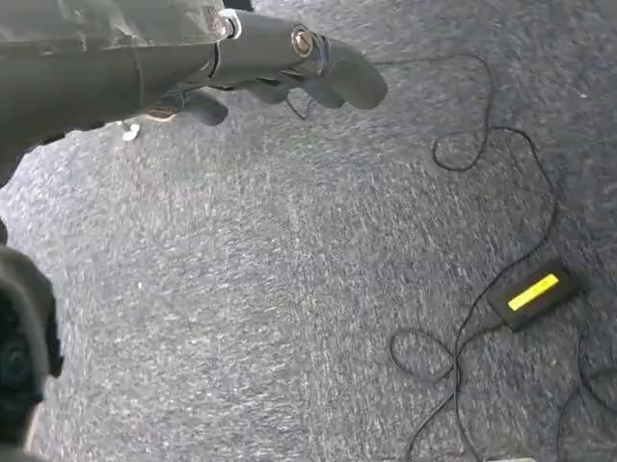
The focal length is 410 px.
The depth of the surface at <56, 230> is 38 in.
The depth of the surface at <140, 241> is 34 in.
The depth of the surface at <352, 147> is 31 in.
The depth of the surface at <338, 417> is 23 in.
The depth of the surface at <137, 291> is 32 in.
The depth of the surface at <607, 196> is 23 in.
